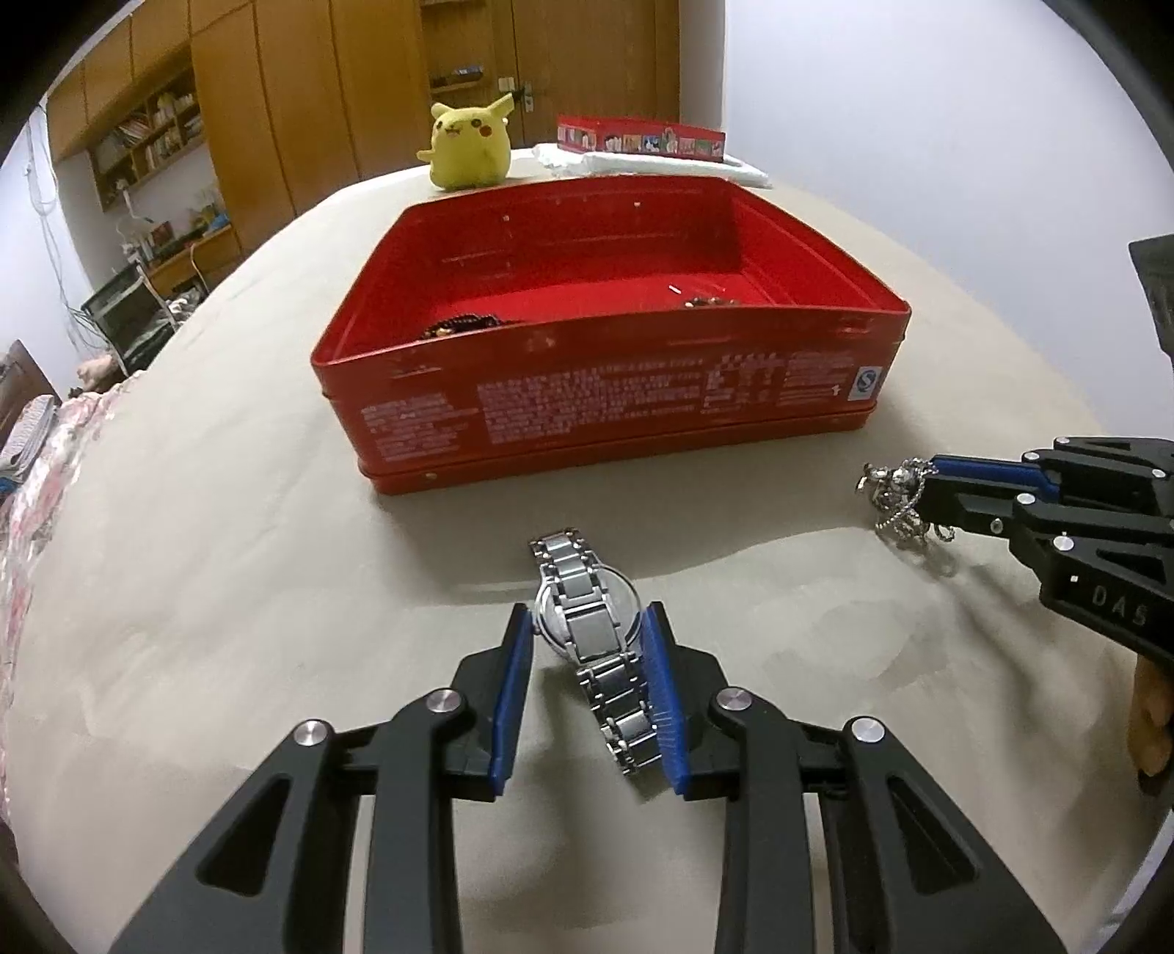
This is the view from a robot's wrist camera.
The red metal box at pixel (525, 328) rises 6.5 centimeters from the work surface.
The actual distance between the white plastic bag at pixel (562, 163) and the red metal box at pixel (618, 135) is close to 10.2 centimeters.
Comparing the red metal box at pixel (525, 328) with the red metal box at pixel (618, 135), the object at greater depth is the red metal box at pixel (618, 135).
